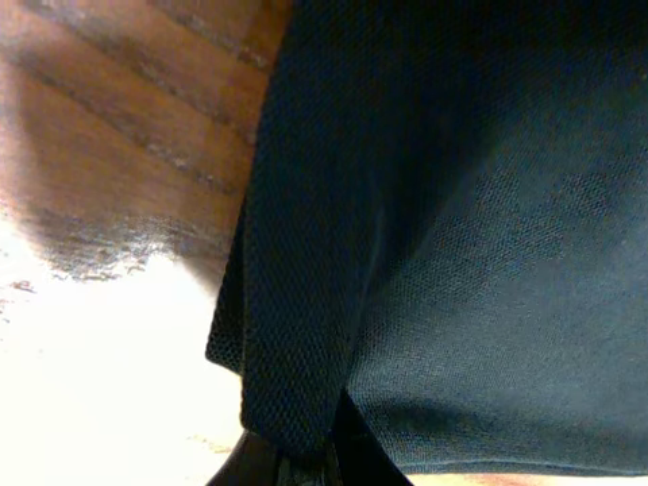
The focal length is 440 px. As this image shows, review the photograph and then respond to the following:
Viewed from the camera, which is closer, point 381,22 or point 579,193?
point 381,22

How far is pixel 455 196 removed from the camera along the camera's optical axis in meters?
0.085

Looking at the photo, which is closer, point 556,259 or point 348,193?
point 348,193

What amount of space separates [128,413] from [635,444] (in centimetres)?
17.6

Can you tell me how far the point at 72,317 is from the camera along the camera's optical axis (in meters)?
0.079

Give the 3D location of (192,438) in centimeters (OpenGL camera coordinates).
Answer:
(-3.3, -4.9, -10.7)

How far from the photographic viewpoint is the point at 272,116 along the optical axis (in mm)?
65

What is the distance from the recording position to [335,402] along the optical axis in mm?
76

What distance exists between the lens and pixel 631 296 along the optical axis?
0.117m

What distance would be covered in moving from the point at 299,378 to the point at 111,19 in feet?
0.194

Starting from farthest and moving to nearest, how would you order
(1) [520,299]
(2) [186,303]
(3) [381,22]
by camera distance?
(1) [520,299]
(2) [186,303]
(3) [381,22]

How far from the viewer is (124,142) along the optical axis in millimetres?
65

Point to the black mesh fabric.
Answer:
(466, 201)

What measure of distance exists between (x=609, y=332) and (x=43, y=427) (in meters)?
0.145

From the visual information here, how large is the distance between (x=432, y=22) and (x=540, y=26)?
0.019 metres

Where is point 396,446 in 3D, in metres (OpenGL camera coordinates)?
(0.020, -0.056, -0.121)

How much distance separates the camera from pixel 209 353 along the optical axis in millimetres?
86

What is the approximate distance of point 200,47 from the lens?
6.1cm
